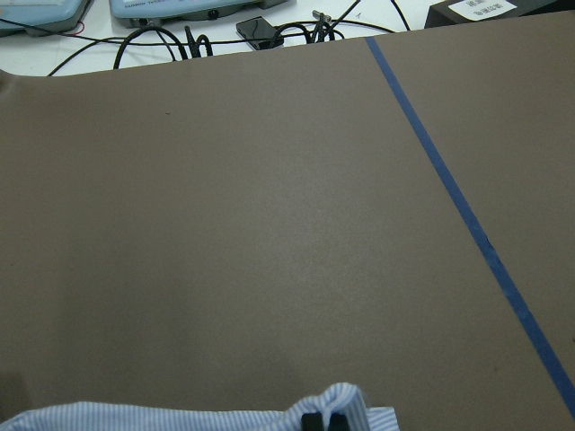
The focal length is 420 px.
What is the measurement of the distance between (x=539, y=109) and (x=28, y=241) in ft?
1.435

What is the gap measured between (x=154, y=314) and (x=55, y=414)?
0.073 meters

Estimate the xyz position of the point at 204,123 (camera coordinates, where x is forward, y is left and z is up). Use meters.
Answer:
(0.370, 0.075, 0.081)

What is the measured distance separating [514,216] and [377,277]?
0.118 meters

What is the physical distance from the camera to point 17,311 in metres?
0.266

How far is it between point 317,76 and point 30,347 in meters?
0.325

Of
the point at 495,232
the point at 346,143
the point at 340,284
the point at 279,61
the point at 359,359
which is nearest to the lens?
the point at 359,359

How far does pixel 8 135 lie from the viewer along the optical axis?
362 mm

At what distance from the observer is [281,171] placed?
33.6cm

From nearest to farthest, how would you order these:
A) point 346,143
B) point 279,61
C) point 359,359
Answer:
point 359,359 < point 346,143 < point 279,61

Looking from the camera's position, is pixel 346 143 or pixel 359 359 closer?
pixel 359 359

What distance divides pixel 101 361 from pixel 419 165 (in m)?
0.267

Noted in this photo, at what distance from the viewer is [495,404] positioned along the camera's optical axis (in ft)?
0.758

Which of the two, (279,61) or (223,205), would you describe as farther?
(279,61)

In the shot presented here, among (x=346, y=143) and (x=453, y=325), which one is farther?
(x=346, y=143)

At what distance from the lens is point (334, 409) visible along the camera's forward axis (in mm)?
170

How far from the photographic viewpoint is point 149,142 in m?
0.356

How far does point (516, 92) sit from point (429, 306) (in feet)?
0.817

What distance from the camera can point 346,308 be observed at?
0.266 meters

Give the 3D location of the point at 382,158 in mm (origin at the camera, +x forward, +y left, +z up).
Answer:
(343, -77, 46)

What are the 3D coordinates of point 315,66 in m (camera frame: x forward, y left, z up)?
(0.418, -0.027, 0.148)

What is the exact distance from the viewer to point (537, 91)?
392 mm

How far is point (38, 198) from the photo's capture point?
1.051ft
